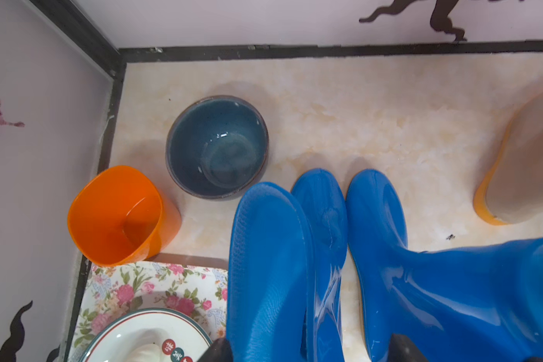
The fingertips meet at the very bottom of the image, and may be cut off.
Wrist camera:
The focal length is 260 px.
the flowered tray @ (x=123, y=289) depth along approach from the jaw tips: 22.4 cm.
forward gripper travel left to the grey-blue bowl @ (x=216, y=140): 33.9 cm.
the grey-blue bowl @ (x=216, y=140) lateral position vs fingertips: Left: 13.7 cm.
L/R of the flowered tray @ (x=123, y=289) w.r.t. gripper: Left.
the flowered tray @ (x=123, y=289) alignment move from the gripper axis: Left: 26.3 cm, then down: 18.0 cm.
